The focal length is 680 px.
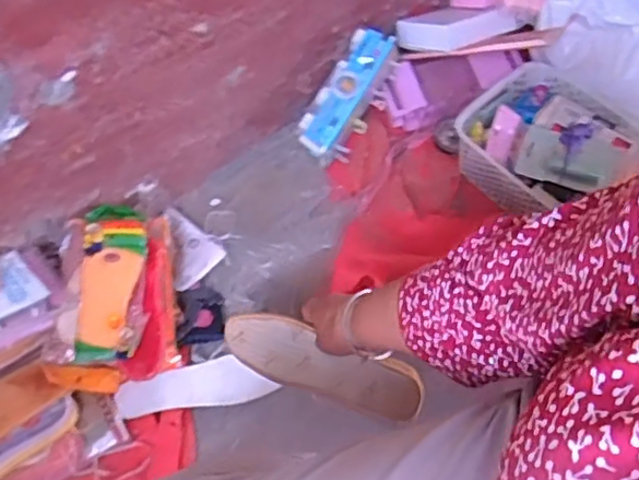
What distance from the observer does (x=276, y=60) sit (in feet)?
3.170

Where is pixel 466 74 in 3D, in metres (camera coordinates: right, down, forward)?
(0.228, -0.249, 1.070)

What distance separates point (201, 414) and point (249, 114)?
429 mm

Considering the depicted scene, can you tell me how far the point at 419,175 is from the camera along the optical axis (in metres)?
1.022

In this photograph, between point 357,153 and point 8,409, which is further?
point 357,153

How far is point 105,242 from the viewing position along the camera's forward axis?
87.8cm

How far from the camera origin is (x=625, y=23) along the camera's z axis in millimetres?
954

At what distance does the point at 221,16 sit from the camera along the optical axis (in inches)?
33.43

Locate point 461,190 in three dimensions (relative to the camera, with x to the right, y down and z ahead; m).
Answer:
(0.214, -0.071, 1.026)

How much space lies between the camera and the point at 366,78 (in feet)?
3.139

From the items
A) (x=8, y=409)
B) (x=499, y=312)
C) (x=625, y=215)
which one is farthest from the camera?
(x=8, y=409)

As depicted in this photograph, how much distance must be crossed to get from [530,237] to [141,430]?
1.933ft

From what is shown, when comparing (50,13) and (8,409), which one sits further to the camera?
(8,409)

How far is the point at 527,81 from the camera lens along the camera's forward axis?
3.380 ft

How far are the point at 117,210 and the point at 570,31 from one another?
2.220 feet

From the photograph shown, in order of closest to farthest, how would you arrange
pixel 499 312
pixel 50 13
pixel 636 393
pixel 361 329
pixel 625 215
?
pixel 636 393 < pixel 625 215 < pixel 499 312 < pixel 361 329 < pixel 50 13

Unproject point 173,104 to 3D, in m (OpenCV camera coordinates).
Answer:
(-0.181, -0.165, 0.899)

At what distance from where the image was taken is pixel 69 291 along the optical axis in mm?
858

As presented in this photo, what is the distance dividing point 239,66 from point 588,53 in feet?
1.605

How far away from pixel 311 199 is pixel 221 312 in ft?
0.718

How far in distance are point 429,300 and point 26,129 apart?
0.509 metres

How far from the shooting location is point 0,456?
2.511 ft

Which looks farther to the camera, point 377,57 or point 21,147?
point 377,57
